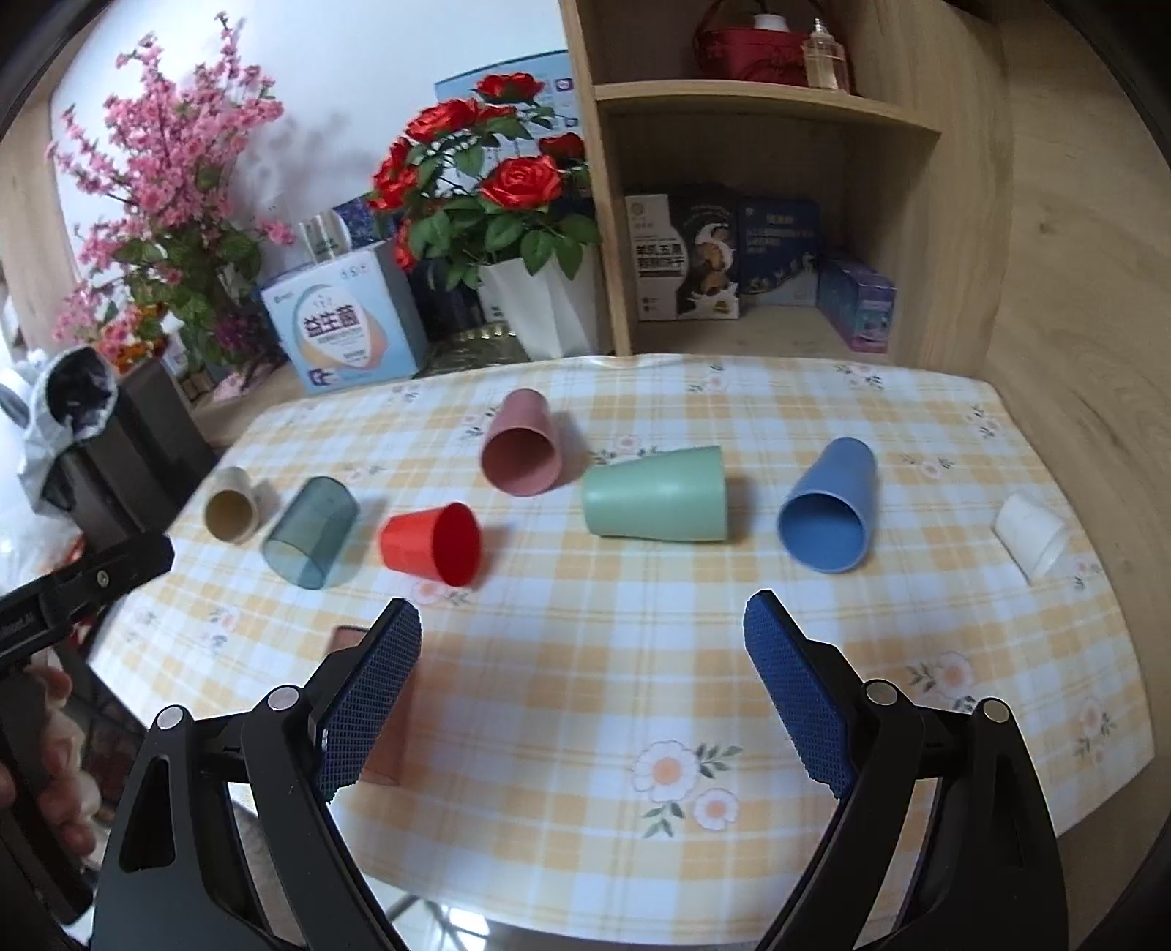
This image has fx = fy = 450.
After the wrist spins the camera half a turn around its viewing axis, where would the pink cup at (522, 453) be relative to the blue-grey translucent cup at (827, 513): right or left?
right
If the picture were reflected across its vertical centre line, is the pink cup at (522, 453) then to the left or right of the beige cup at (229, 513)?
left
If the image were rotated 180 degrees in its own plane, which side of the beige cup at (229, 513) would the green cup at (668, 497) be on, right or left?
left
